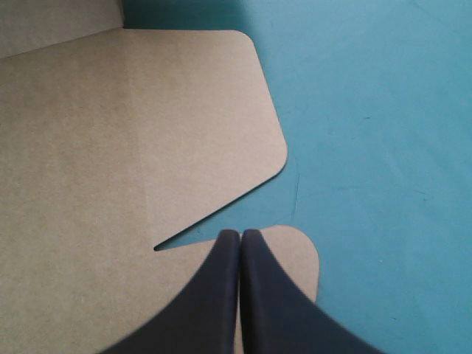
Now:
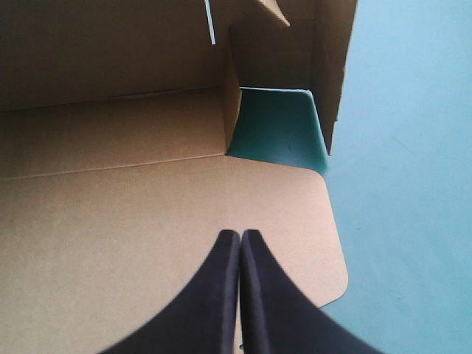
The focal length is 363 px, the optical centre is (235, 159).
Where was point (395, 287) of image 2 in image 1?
[420, 188]
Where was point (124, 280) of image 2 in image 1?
[54, 204]
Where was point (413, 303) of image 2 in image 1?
[445, 206]
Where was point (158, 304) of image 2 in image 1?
[101, 232]
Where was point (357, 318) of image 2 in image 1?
[370, 230]
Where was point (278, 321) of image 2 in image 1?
on the gripper
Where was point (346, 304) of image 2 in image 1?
[354, 213]
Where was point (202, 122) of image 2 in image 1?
out of view
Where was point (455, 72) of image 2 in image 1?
out of view
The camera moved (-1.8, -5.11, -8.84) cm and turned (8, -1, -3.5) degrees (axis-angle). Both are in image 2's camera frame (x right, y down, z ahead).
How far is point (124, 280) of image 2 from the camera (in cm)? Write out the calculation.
In image 1: (54, 204)
Lens distortion: small
Corrected for the turn = (54, 204) rotated by (-8, 1, 3.5) degrees = (53, 245)
Disparity in x = 53 − 124 = -71 px
Pixels from centre = 53 − 235 = -182 px
Depth = (focal length × move right − pixels from centre × move ahead) / disparity = (363 × (-1.8) − (-182) × (-8.84)) / (-71) = (-653.4 − 1608.88) / (-71) = -2262.28 / (-71) = 31.9 cm
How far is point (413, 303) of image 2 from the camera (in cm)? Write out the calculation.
In image 1: (445, 206)
Lens distortion: small
Corrected for the turn = (445, 206) rotated by (-8, 1, 3.5) degrees = (455, 273)
Disparity in x = 455 − 413 = 42 px
Pixels from centre = 455 − 235 = 220 px
Depth = (focal length × move right − pixels from centre × move ahead) / disparity = (363 × (-1.8) − 220 × (-8.84)) / 42 = (-653.4 − (-1944.8)) / 42 = 1291.4 / 42 = 30.7 cm
